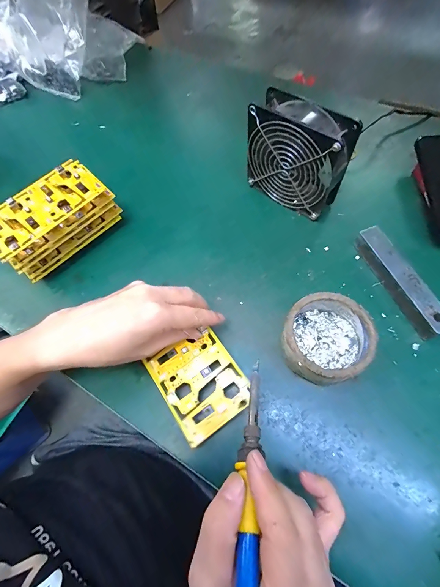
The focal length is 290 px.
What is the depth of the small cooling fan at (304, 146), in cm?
36.1
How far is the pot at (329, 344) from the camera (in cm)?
29.4
